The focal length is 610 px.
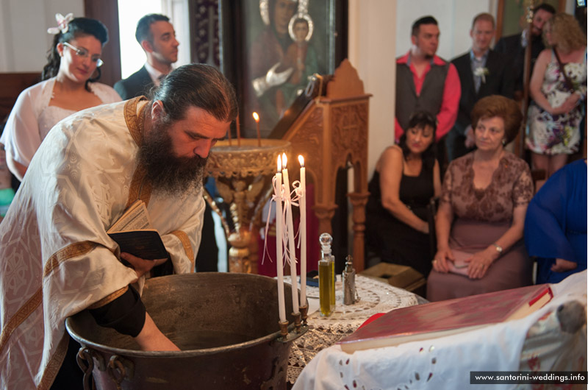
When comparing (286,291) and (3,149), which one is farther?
(3,149)

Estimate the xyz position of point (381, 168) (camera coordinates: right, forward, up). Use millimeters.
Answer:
(643, 4473, 196)

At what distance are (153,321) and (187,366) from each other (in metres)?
0.43

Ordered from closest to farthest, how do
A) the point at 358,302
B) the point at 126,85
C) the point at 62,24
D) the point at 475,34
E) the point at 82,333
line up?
the point at 82,333 → the point at 358,302 → the point at 62,24 → the point at 126,85 → the point at 475,34

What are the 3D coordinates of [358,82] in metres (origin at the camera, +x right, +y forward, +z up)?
(0.44, 4.19, 0.77)

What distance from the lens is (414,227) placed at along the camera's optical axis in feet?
14.2

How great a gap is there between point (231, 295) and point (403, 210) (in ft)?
9.06

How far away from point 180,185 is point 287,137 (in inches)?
79.6

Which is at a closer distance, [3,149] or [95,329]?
[95,329]

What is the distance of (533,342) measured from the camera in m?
1.06

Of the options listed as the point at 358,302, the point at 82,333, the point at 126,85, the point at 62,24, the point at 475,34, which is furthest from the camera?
the point at 475,34

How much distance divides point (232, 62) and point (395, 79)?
158cm

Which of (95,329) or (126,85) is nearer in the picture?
(95,329)

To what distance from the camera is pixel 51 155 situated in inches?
65.9

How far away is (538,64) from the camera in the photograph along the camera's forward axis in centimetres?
555

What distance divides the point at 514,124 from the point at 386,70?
1493 millimetres

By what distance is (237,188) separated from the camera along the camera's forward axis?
328cm

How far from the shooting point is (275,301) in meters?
1.68

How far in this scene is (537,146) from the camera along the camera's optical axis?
5.61 meters

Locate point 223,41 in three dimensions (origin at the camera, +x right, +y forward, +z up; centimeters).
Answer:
(-67, 579, 145)

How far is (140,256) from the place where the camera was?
5.66ft

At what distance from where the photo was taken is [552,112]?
217 inches

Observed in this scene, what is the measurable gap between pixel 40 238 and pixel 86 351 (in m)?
0.47
